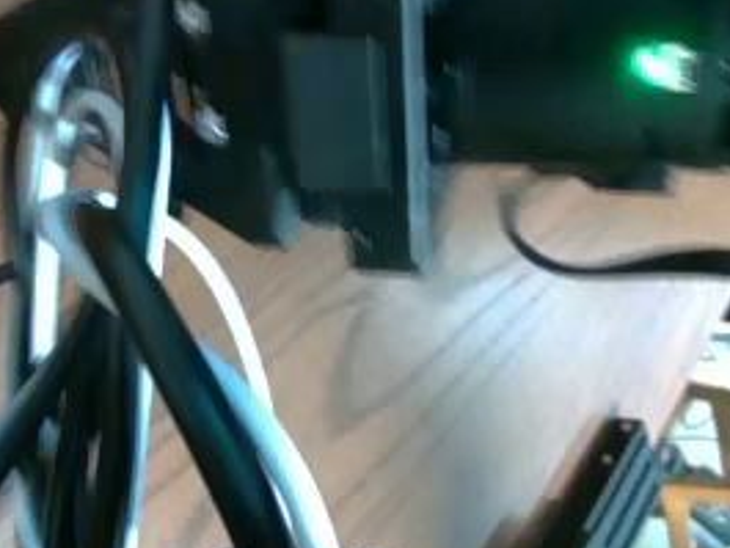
The image puts point 34,92 at a depth of 7 in.
The depth of point 326,298 is 15 in.
From the lens, point 353,125 is about 6 in away.
The distance from the camera to point 389,436 is 17 in.
Point 662,417 appears at a camera distance of 27 in.
Judging by eye, point 577,543 is 21 in from the camera.
Judging by eye, point 191,15 is 6 in from the camera.
